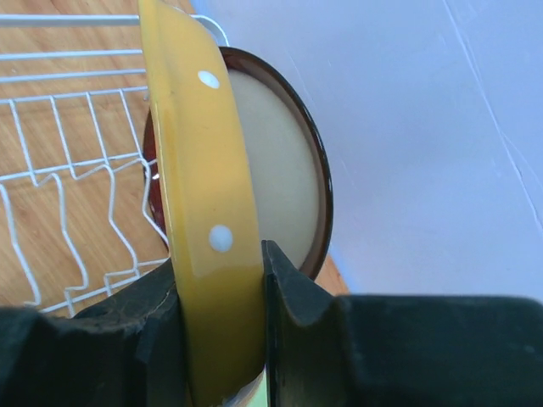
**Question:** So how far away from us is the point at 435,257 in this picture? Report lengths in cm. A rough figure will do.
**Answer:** 37 cm

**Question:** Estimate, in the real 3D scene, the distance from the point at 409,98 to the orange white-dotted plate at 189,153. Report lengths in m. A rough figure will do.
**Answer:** 0.25 m

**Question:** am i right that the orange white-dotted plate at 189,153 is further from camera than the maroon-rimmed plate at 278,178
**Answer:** no

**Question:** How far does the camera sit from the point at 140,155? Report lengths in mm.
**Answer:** 338 mm

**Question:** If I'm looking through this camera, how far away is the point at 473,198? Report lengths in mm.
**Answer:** 307 mm

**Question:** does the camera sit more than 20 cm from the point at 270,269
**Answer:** no

